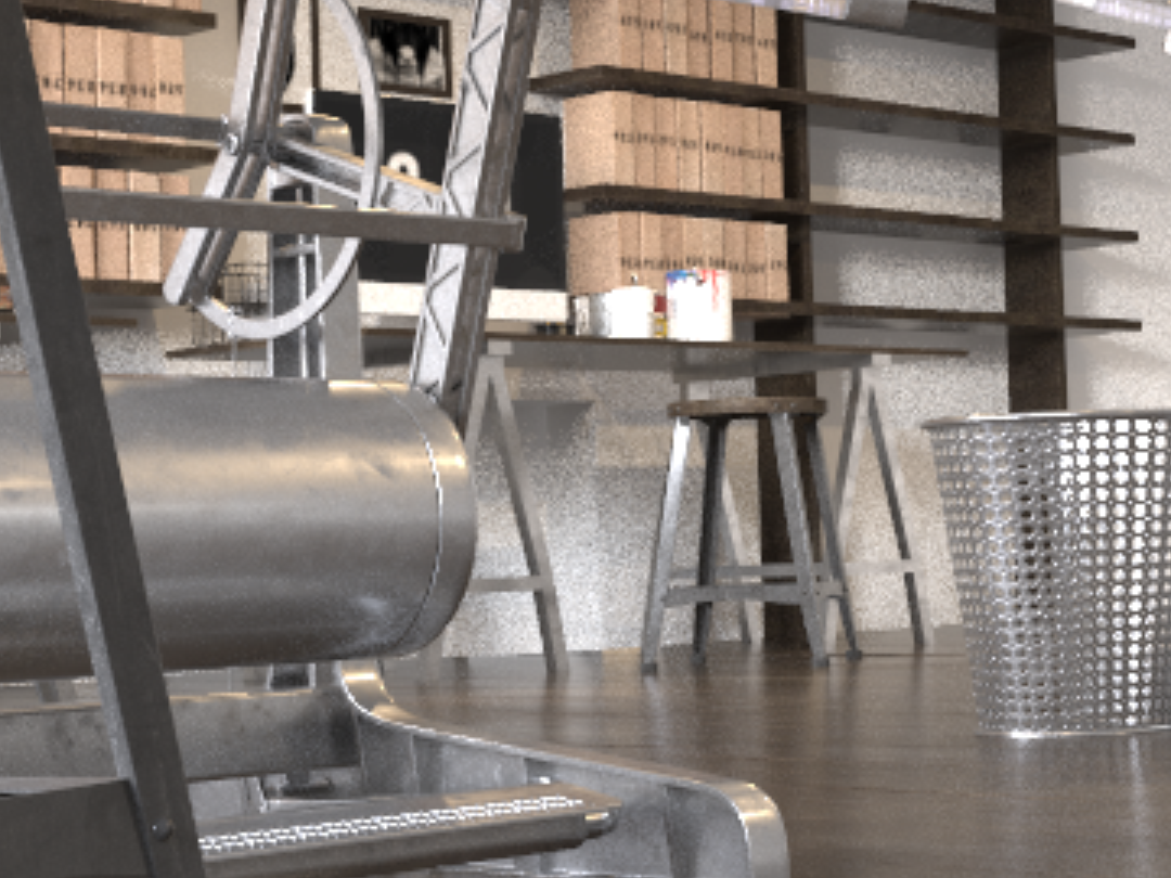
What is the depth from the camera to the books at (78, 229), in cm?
562.6
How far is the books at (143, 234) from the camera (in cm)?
573.6
